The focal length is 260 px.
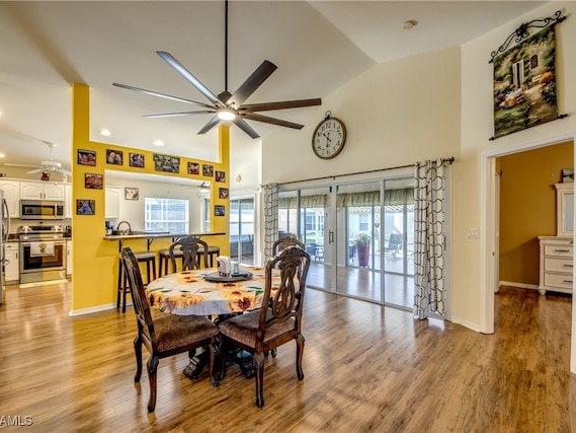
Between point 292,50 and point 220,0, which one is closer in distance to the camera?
point 220,0

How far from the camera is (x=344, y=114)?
4.50 metres

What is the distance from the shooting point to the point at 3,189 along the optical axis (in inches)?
210

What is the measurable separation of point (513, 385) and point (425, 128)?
294 cm

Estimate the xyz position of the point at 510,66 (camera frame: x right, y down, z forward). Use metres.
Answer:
(2.34, -1.58, 2.79)

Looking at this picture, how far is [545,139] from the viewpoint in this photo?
8.30ft

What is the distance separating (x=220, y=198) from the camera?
513cm

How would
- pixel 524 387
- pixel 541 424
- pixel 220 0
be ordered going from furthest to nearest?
pixel 220 0, pixel 524 387, pixel 541 424

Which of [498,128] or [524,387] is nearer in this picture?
[524,387]

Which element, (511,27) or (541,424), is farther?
(511,27)

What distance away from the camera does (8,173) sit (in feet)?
20.0

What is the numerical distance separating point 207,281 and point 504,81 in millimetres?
3692

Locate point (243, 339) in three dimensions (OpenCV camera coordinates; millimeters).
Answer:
(-338, 924, 1988)

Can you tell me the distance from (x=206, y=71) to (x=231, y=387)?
3637 mm

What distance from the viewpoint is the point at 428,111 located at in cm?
356

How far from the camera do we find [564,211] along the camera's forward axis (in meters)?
4.54

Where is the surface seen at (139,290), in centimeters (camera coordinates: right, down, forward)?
(-102, 50, 179)

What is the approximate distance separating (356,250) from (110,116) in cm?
502

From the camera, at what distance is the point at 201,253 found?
368 cm

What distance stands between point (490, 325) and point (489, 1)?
340cm

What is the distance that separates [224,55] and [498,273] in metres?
6.03

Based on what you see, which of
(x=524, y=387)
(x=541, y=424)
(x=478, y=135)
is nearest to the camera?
(x=541, y=424)

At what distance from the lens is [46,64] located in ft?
10.1
